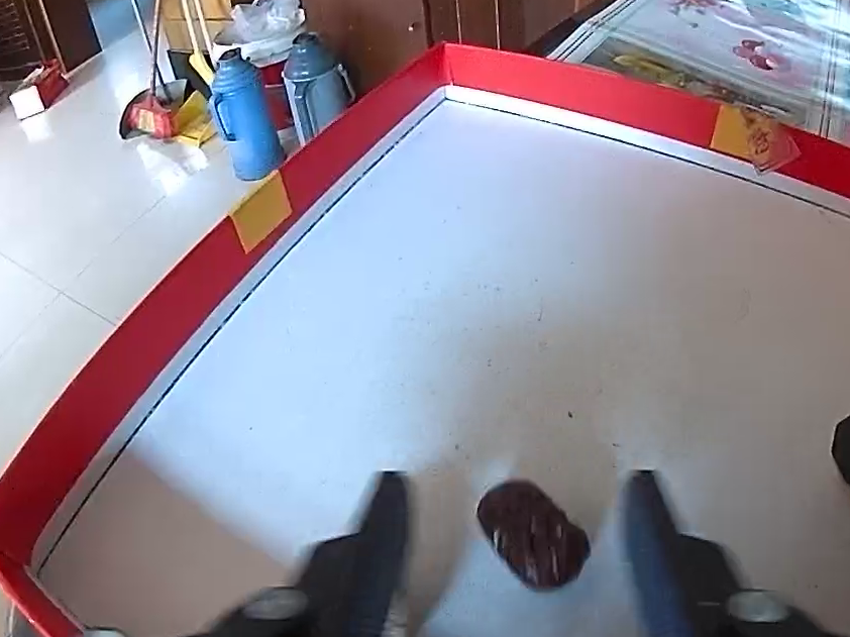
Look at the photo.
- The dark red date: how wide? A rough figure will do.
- Just about 2 cm.
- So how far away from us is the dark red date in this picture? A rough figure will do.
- The dark red date sits about 14 cm away.
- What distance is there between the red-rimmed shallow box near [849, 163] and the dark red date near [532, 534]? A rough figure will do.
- Close to 19 cm.
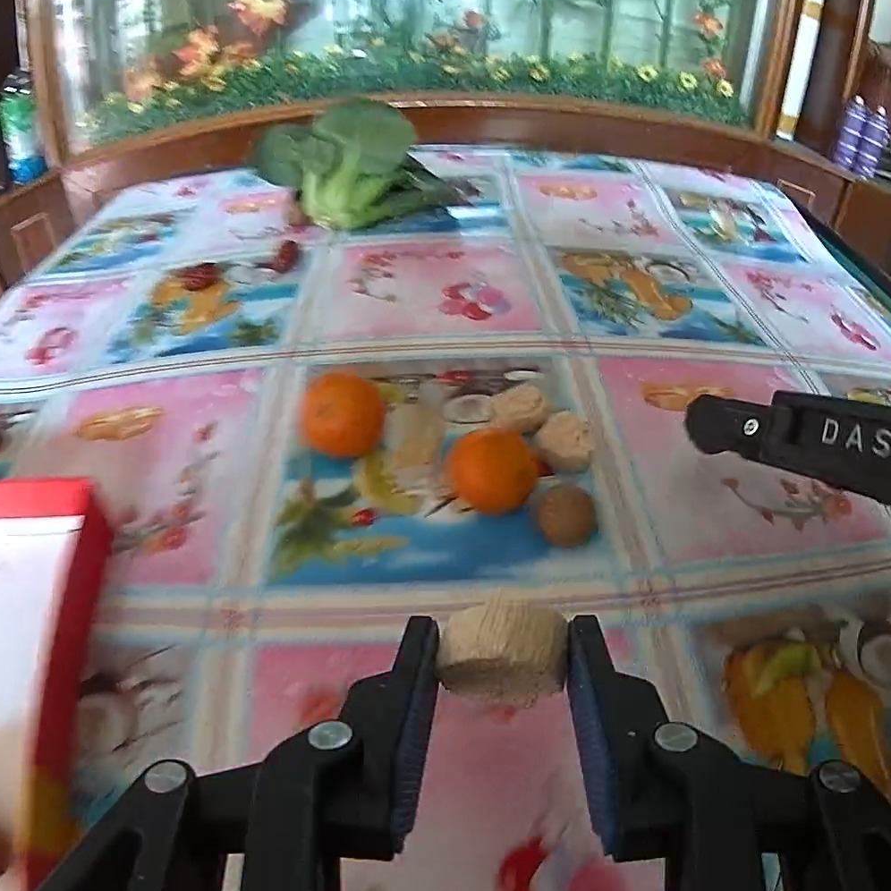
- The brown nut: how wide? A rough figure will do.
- Just about 2 cm.
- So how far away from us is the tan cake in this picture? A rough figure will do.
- The tan cake sits about 10 cm away.
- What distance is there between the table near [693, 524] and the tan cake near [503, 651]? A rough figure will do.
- Close to 13 cm.
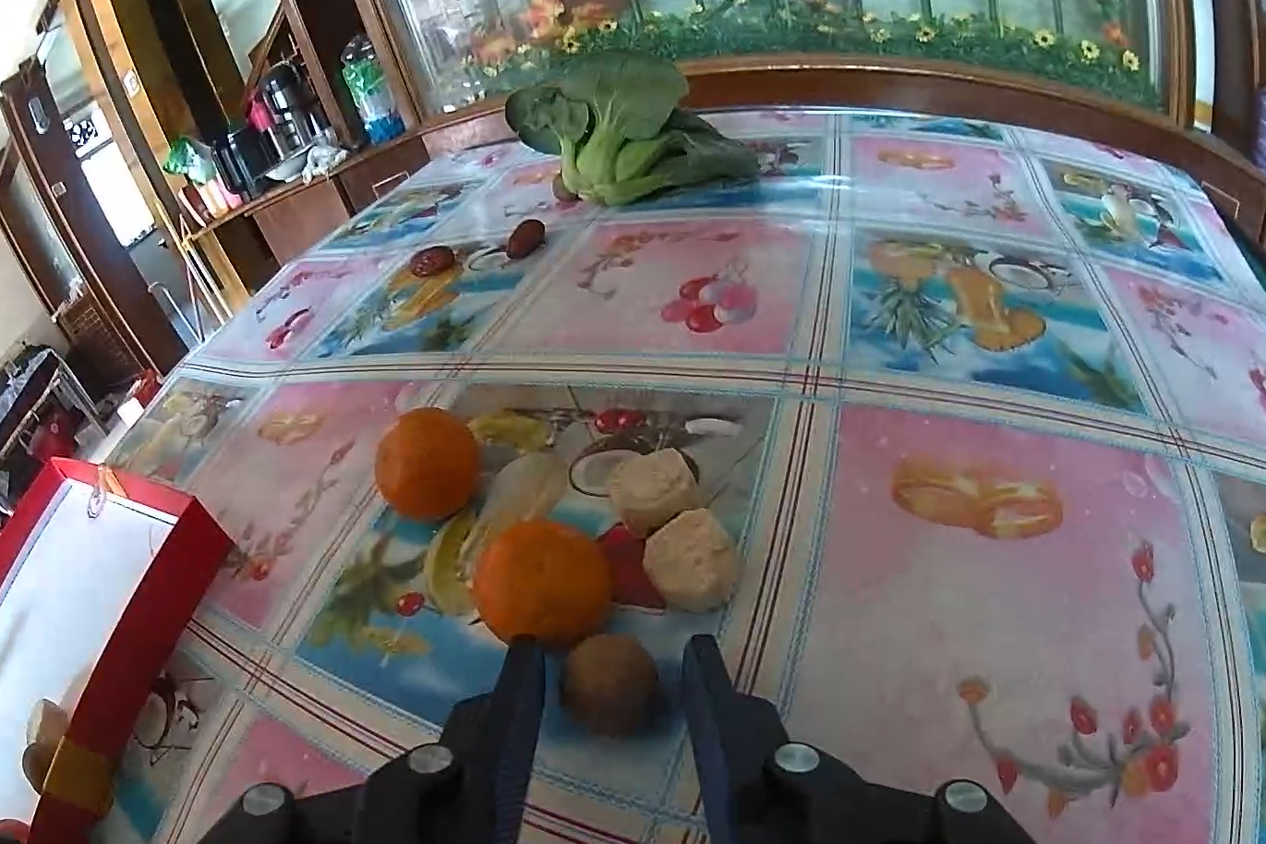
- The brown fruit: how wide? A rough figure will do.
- Just about 2 cm.
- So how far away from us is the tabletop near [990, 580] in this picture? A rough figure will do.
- The tabletop sits about 12 cm away.
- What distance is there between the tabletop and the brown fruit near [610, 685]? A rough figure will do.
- Close to 10 cm.
